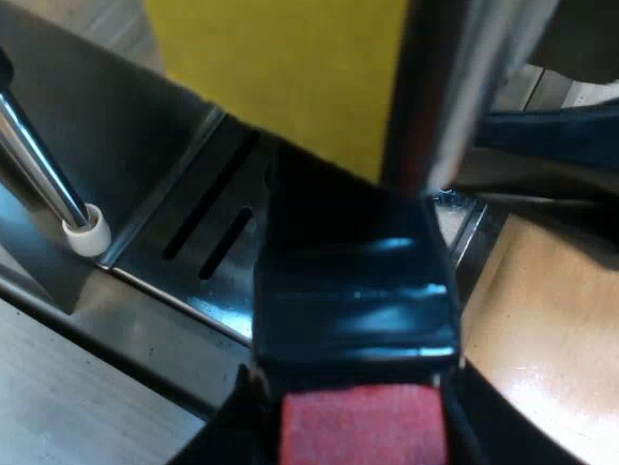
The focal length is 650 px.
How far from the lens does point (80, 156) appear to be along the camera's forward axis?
20.9 centimetres

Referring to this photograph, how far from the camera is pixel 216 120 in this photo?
0.277m

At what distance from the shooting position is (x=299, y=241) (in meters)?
0.084

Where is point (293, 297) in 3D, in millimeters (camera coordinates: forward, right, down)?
(80, -2, 8)

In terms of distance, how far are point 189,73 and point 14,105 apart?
103mm

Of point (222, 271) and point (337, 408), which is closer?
point (337, 408)

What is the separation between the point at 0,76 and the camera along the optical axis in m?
0.142

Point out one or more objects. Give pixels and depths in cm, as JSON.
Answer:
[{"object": "blurred steel column", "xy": [449, 74], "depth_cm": 5.4}, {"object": "espresso machine", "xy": [117, 117], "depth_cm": 21.8}, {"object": "drip tray", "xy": [181, 235], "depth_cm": 25.4}]

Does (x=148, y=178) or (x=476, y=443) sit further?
(x=148, y=178)

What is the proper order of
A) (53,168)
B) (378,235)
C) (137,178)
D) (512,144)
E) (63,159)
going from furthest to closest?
1. (137,178)
2. (63,159)
3. (53,168)
4. (512,144)
5. (378,235)

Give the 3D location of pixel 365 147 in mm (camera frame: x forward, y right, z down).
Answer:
(63, 5, -8)

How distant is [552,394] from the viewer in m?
0.278

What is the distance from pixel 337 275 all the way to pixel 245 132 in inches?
7.97

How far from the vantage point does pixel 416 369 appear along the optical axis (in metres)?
0.080

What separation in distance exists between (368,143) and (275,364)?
0.031 meters

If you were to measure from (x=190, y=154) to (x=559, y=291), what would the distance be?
0.584 feet

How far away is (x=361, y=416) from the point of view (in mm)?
79

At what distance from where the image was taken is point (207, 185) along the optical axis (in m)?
0.263
